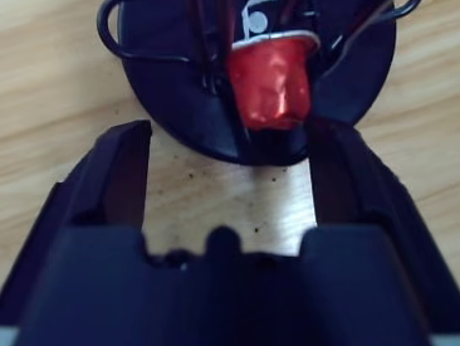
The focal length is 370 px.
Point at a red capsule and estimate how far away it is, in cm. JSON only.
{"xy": [270, 83], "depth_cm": 11.2}
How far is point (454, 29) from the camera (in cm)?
15.6
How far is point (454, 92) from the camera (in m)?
0.155
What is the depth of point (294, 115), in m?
0.115
